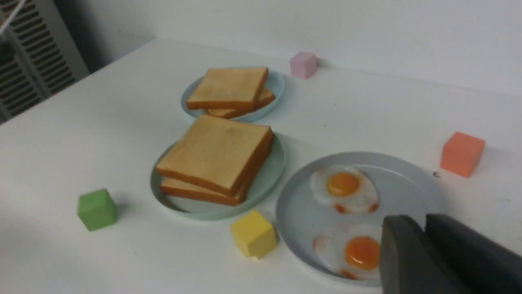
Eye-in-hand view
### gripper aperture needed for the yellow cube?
4.5 cm

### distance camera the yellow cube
39.2 cm

